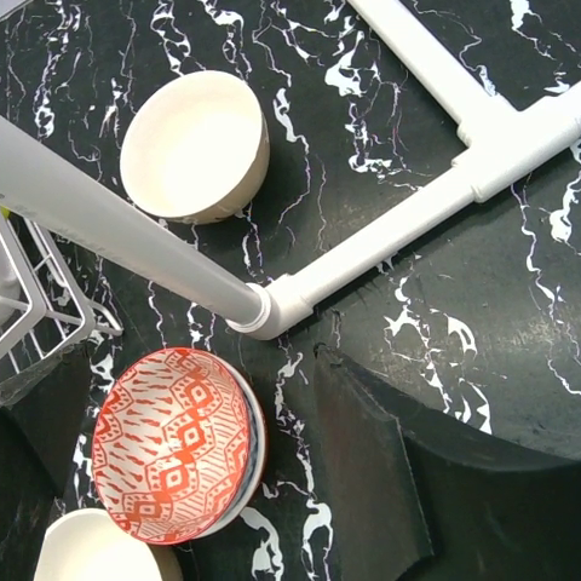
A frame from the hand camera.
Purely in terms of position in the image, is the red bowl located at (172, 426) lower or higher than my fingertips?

The red bowl located at (172, 426) is lower in the image.

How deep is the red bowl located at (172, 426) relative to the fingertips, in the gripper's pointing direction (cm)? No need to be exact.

About 9 cm, forward only.

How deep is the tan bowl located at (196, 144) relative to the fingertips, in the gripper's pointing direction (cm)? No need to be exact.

About 27 cm, forward only.

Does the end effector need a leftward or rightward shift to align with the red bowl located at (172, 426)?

Left, I think.

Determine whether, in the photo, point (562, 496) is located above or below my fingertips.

In the photo, point (562, 496) is below the fingertips.

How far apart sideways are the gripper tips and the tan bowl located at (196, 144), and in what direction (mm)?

About 11 mm to the left.

